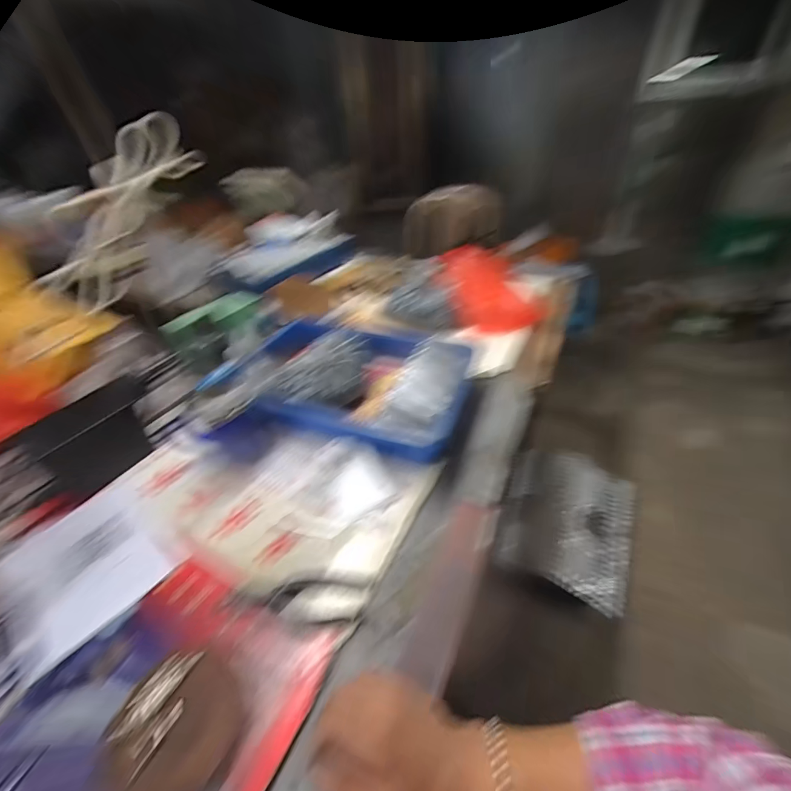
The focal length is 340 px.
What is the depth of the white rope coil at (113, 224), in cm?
53.1
